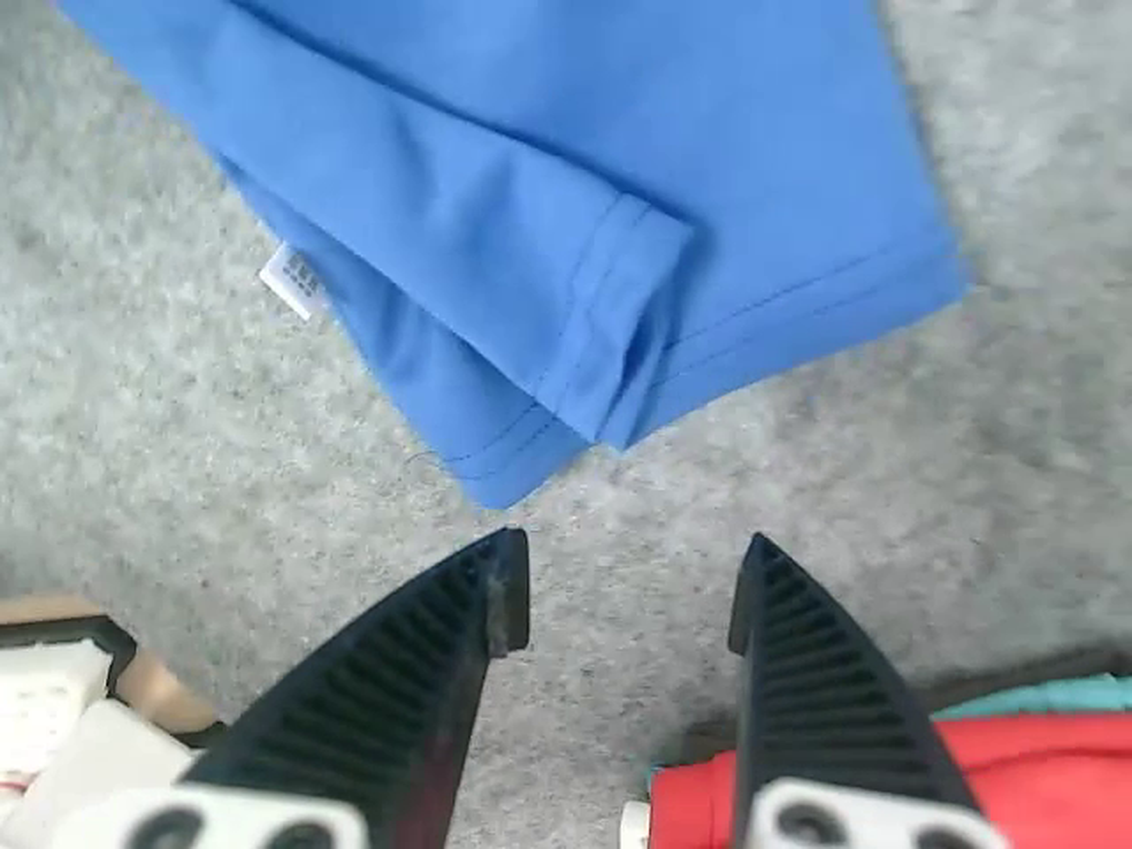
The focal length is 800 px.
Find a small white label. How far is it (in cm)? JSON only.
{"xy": [292, 280], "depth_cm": 18.9}
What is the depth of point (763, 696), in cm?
9.3
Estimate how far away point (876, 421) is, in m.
0.209
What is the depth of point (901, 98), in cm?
17.4
